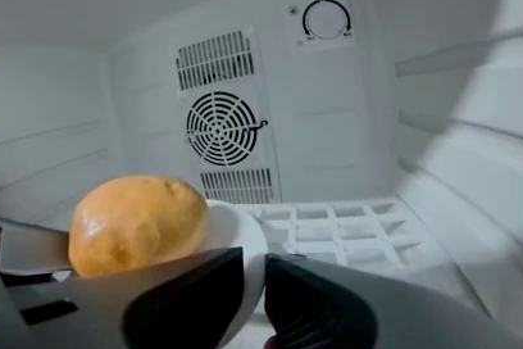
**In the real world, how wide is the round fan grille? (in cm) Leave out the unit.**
8.2

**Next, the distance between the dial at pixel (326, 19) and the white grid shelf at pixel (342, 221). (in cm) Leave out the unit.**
18.5

